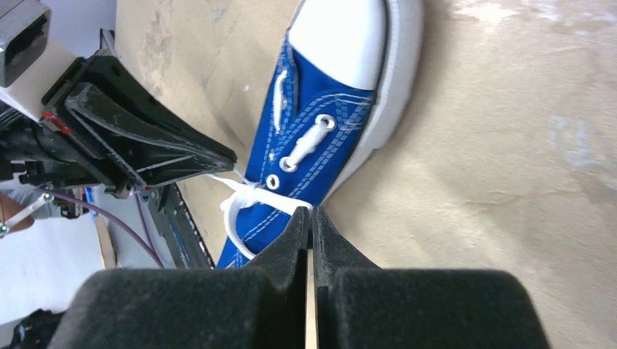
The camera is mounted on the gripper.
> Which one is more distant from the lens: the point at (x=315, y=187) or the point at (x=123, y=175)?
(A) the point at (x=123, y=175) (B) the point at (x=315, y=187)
A
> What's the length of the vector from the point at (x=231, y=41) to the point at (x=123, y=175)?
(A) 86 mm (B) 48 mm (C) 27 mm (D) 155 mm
D
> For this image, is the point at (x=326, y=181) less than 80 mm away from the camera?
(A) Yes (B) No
B
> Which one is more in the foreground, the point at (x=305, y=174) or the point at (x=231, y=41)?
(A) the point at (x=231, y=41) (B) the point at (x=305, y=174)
B
